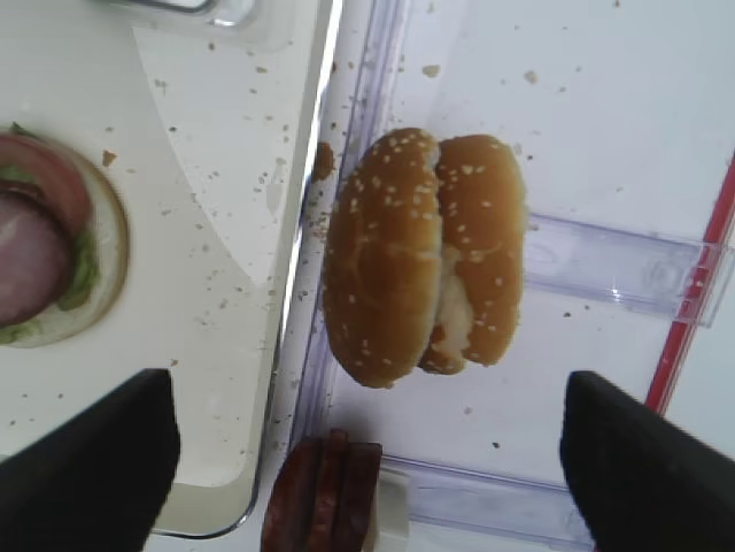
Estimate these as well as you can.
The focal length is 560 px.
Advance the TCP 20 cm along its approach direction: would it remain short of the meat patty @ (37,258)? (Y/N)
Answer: N.
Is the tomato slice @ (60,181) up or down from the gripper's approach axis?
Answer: Up.
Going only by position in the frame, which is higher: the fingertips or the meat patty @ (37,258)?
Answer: The meat patty @ (37,258).
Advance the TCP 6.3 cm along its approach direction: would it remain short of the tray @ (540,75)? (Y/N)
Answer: Y.
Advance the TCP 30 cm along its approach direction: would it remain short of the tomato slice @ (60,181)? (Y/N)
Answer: N.
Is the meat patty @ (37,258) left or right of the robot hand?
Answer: Left.
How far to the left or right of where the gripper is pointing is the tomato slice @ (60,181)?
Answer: 4.8 in to the left.
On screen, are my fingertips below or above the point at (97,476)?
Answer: Above.
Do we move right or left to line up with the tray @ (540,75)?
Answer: Right.
